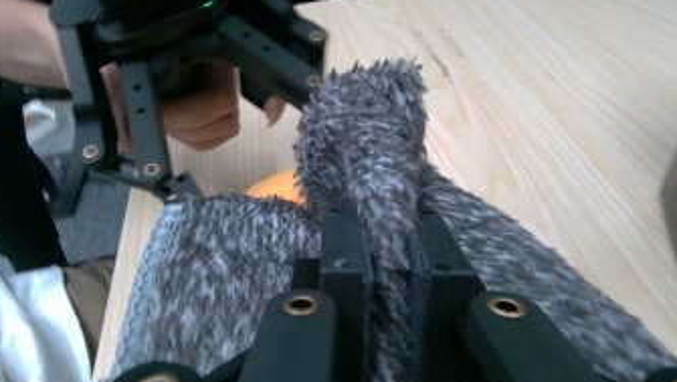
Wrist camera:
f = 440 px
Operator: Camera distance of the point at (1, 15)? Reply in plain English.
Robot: The point at (1, 15) sits 10.8 inches from the camera.
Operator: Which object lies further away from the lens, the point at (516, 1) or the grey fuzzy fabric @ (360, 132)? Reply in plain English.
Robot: Between the point at (516, 1) and the grey fuzzy fabric @ (360, 132), the one lying at greater depth is the point at (516, 1).
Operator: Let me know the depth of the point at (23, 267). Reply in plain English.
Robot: The depth at the point at (23, 267) is 19.6 inches.
